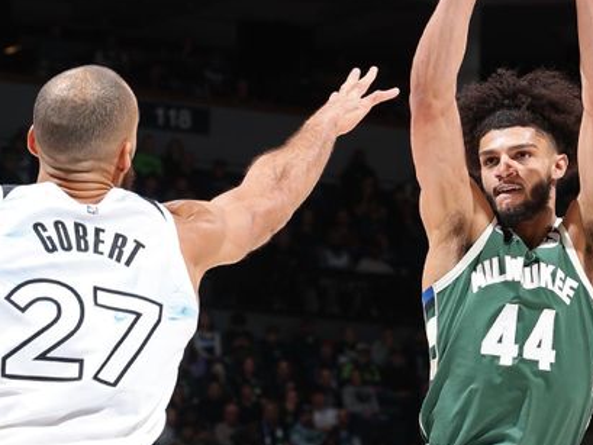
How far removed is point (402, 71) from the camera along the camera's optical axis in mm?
30621

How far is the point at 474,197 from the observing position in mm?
6119

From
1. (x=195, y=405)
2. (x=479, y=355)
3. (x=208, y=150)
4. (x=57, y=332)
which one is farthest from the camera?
(x=208, y=150)

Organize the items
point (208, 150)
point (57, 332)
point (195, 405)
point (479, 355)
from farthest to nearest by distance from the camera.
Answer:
point (208, 150) > point (195, 405) > point (479, 355) > point (57, 332)

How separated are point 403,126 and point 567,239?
22012 millimetres

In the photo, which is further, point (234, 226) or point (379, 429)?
point (379, 429)

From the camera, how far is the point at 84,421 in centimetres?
434

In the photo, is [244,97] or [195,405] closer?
[195,405]

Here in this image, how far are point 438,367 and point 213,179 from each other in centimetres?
1799

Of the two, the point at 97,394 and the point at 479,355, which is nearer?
the point at 97,394

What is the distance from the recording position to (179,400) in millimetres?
19139

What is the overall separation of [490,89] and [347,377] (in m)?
14.8

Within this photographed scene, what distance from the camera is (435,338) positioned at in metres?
5.96

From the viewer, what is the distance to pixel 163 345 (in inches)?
175

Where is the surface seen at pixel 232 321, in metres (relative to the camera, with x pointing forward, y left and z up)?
(21.39, 0.73, -1.13)

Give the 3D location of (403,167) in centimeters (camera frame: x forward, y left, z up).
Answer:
(2775, -160, 82)

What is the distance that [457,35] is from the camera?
5987mm

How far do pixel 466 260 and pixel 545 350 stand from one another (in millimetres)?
417

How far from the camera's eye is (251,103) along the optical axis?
26.7 meters

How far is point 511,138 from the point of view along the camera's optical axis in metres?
6.09

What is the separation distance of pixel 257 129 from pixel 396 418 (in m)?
7.25

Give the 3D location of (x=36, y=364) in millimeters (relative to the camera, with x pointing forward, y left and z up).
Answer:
(4309, 597, -327)

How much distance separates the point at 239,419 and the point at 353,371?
7.40 feet
